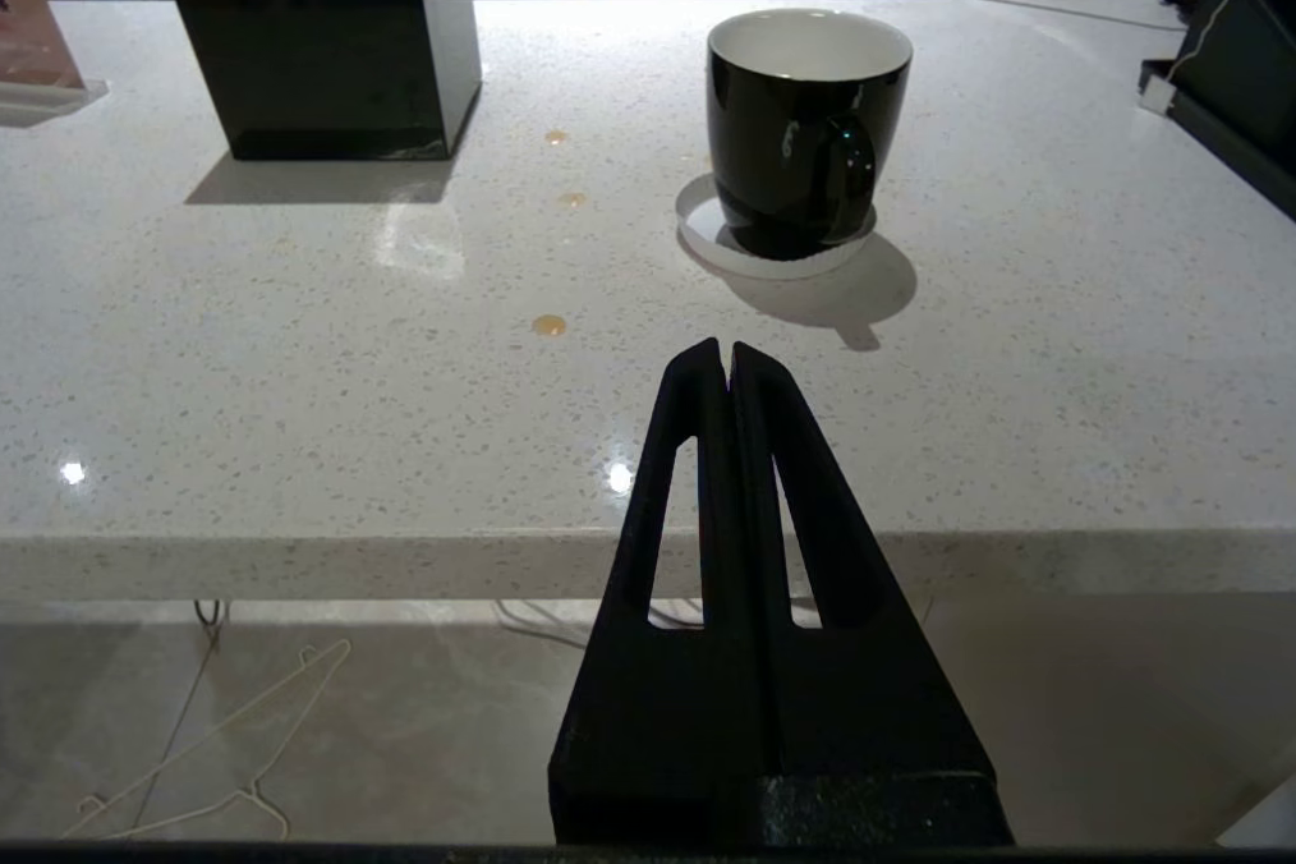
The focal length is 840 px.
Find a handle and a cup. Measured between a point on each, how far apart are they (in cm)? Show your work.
Handle: pixel (849, 150), depth ~ 34.7 cm
Cup: pixel (826, 60), depth ~ 38.4 cm
Difference across the image ~ 5.4 cm
Depth difference = 38.4 - 34.7 = 3.7 cm
Total distance = sqrt(difference across the image**2 + depth difference**2) = sqrt(5.4**2 + 3.7**2) = 6.5 cm
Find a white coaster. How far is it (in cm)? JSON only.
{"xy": [707, 235], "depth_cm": 42.5}
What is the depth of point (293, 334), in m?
0.374
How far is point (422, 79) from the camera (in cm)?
46.2
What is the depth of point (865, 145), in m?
0.348
